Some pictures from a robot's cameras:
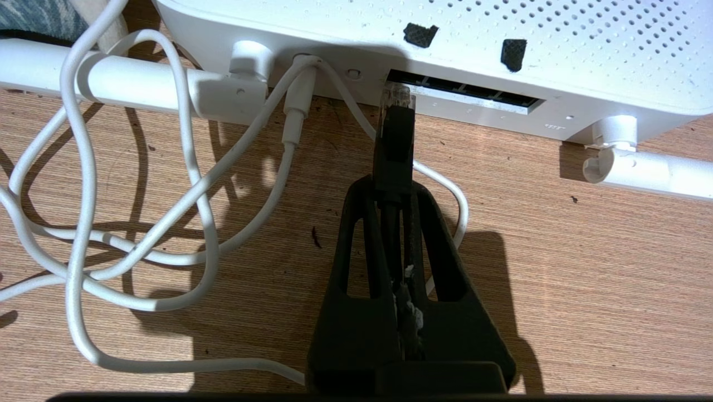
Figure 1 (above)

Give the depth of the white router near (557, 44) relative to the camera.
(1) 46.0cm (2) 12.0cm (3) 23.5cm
2
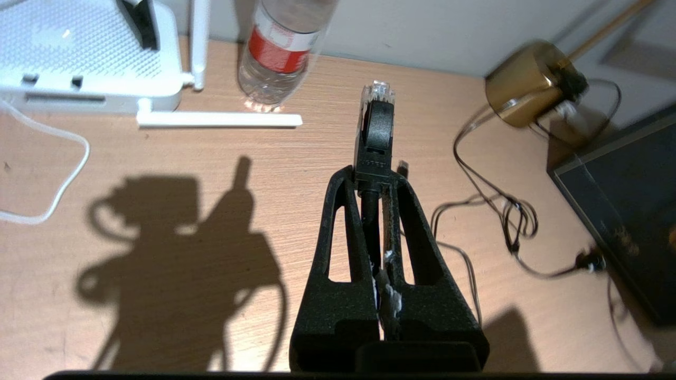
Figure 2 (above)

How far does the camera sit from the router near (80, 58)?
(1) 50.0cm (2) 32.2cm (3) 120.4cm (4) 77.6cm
2
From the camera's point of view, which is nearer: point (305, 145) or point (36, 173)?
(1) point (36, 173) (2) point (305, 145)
1
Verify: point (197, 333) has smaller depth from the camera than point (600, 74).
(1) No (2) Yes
2
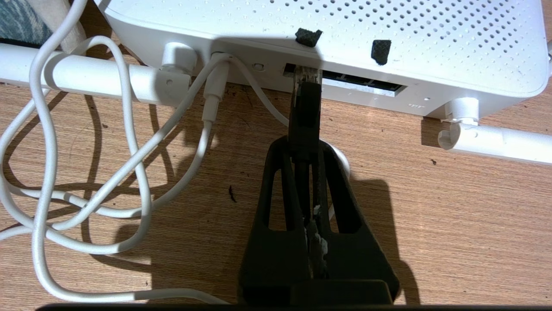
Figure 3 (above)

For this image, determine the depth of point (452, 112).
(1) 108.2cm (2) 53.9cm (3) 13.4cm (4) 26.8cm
3
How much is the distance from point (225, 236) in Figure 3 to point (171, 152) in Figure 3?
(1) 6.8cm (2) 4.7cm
2
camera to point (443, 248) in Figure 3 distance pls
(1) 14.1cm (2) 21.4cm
1
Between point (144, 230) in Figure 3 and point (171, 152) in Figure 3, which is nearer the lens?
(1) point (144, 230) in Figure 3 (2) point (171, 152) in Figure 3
1
